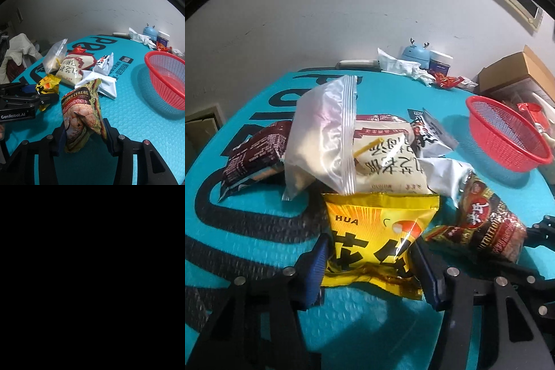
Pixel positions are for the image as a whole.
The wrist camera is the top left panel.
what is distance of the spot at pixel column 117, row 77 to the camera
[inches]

approximately 7.6 in

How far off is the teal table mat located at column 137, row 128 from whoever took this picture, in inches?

approximately 4.5 in

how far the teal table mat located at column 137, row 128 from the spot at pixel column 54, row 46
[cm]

approximately 24.1 cm

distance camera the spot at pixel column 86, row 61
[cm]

approximately 17.9 cm

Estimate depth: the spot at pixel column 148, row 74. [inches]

approximately 7.5 in

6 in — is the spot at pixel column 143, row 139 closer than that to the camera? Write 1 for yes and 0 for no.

1

